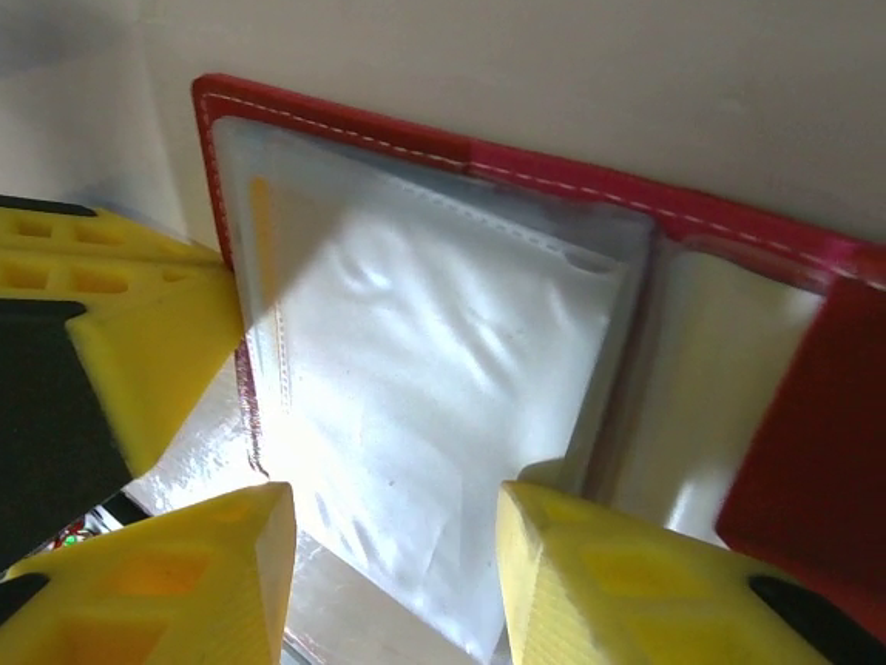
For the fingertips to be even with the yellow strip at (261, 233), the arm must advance 31mm.
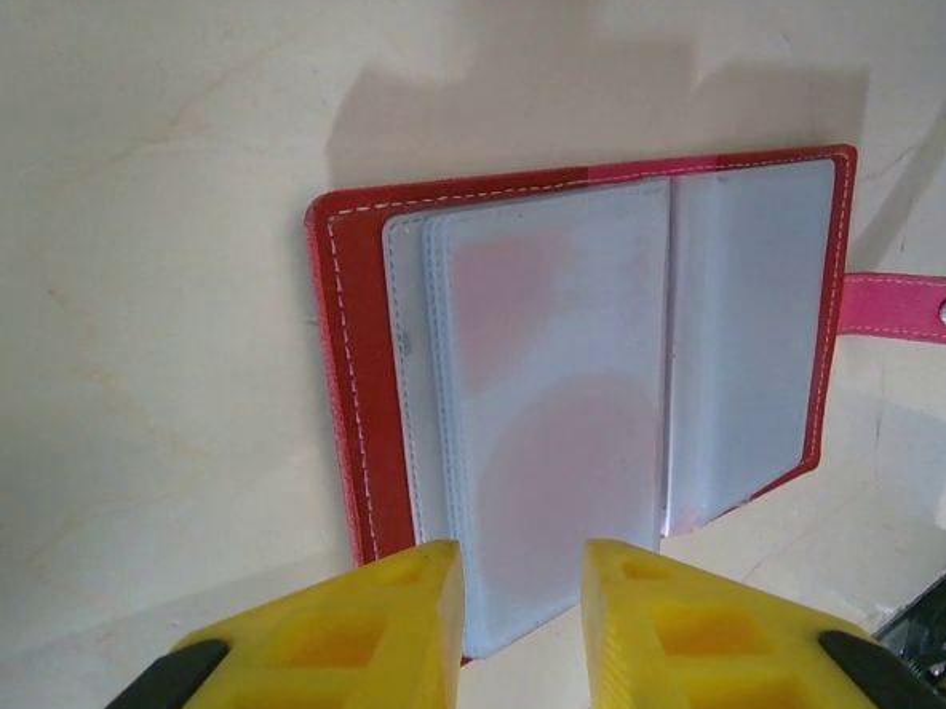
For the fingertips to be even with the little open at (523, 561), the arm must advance 33mm.
